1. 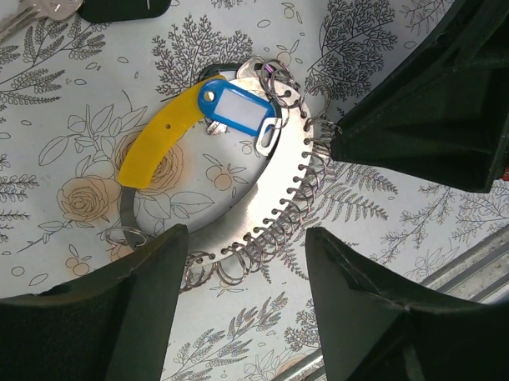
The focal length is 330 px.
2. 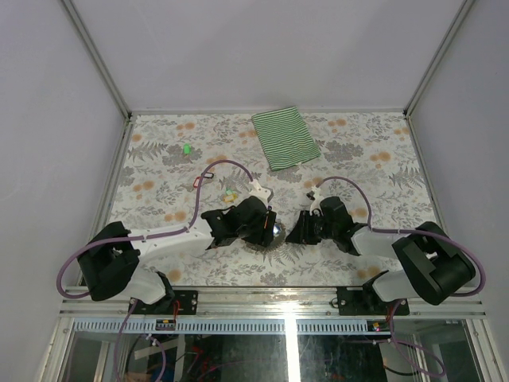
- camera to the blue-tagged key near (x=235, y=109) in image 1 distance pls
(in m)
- 0.18 meters
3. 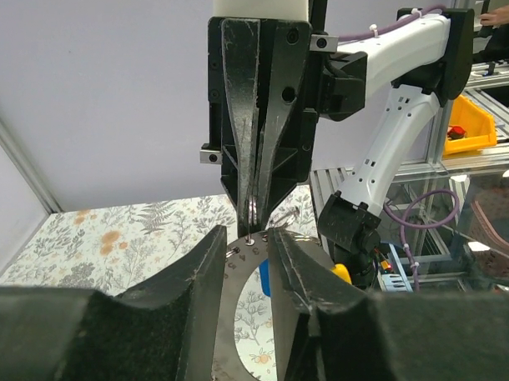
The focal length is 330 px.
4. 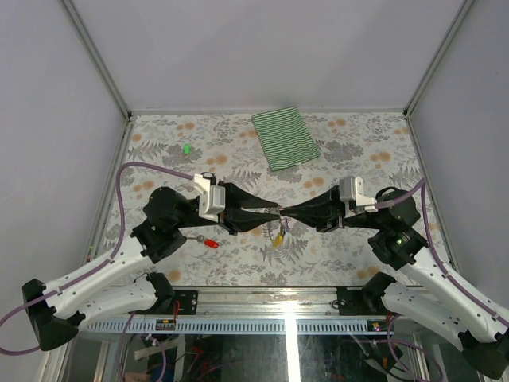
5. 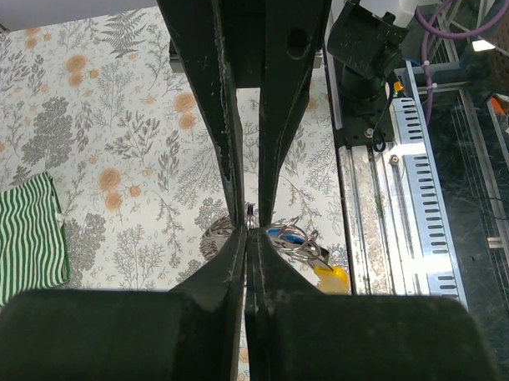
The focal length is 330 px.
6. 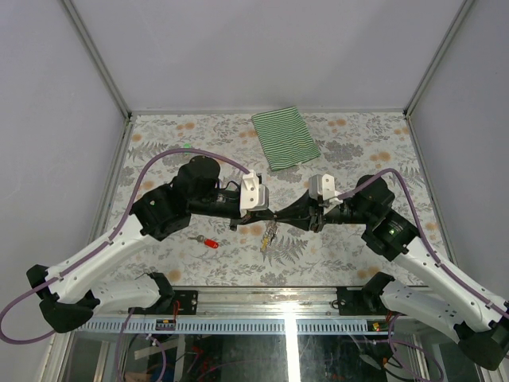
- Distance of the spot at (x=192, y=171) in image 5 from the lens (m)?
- 0.51 meters
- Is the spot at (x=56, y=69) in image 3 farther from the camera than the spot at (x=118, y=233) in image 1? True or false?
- true
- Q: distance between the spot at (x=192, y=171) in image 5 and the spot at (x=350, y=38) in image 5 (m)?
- 0.29 meters
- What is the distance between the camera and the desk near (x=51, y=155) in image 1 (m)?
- 0.17 meters
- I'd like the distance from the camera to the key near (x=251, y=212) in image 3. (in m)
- 0.16 meters
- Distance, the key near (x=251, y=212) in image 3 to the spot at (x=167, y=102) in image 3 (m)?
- 0.65 meters
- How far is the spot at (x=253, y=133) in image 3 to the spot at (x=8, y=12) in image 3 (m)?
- 0.75 meters
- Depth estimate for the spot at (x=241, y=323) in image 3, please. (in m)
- 0.53 meters
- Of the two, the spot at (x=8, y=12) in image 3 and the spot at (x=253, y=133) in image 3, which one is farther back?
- the spot at (x=8, y=12) in image 3
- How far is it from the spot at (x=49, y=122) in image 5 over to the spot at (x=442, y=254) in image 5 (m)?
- 0.68 meters
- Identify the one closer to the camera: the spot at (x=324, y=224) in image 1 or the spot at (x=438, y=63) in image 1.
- the spot at (x=438, y=63) in image 1
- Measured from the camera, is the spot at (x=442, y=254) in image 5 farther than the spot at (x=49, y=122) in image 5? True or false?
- false
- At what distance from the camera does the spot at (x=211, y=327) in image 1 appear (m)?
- 0.22 meters
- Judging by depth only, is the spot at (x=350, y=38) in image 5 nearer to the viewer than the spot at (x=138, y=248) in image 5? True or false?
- true
